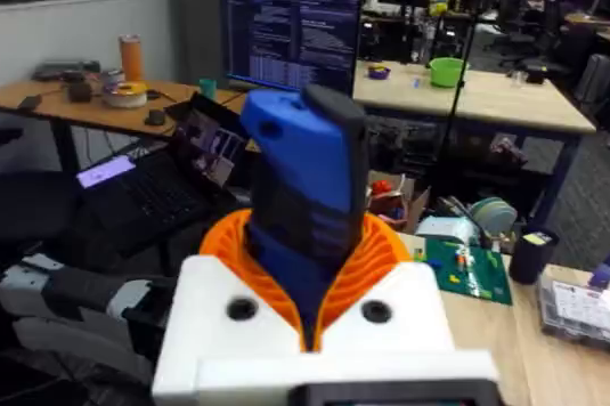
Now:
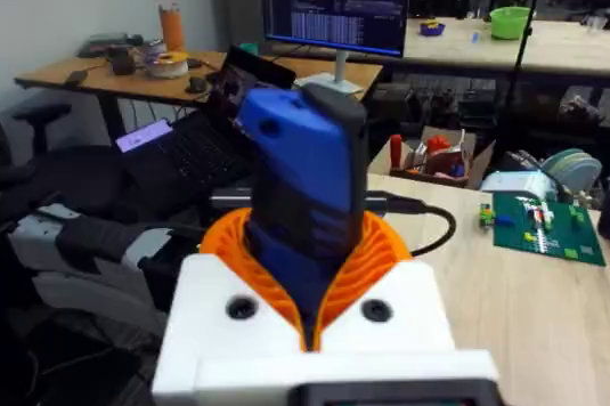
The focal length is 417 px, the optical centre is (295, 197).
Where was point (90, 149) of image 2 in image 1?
[40, 176]
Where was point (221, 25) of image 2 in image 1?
[179, 52]
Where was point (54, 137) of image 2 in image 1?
[1, 161]
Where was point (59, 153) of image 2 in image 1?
[7, 178]
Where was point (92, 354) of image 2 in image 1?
[36, 387]
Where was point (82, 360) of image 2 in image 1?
[24, 395]
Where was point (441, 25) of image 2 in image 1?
[387, 70]
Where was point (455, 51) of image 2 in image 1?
[398, 95]
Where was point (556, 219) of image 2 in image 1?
[476, 263]
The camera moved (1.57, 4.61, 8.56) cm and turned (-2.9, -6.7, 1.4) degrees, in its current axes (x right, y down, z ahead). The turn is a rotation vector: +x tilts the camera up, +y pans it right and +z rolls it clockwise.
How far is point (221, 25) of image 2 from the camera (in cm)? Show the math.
Match in image 1: (179, 52)
Lens distortion: small
Without the rotation = (179, 52) rotated by (2.9, 6.7, -1.4) degrees = (225, 34)
Parallax in y = 34 − 25 = 9 px, too small to triangulate
Depth by eye ≈ 335.2 cm
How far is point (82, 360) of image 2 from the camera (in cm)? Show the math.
Match in image 1: (24, 395)
Lens distortion: small
Without the rotation = (24, 395) rotated by (2.9, 6.7, -1.4) degrees = (98, 364)
Parallax in x = 98 − 82 = 16 px
Pixels from centre = 98 − 295 = -197 px
Depth = (focal length × move right − pixels from centre × move ahead) ÷ parallax = (417 × 1.57 − (-197) × 8.56) ÷ 16 = (654.69 − (-1686.32)) ÷ 16 = 2341.01 ÷ 16 = 146.3 cm
